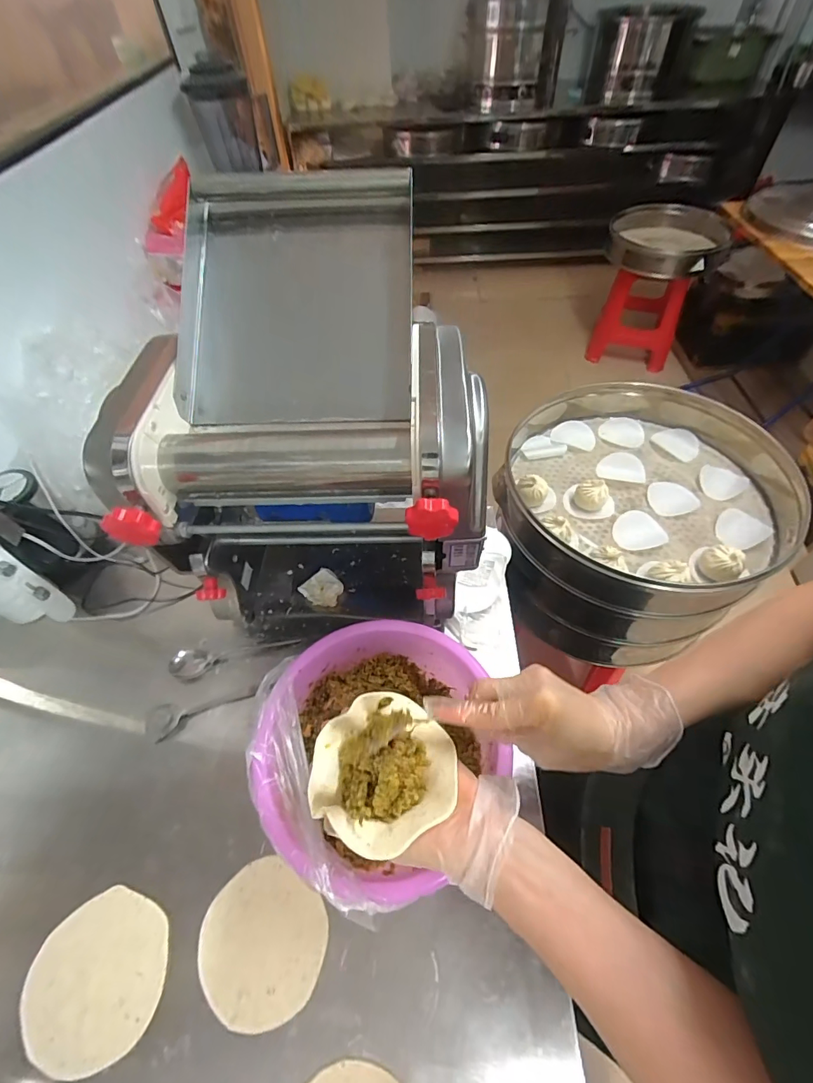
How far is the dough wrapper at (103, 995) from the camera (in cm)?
44.8
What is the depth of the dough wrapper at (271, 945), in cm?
46.8
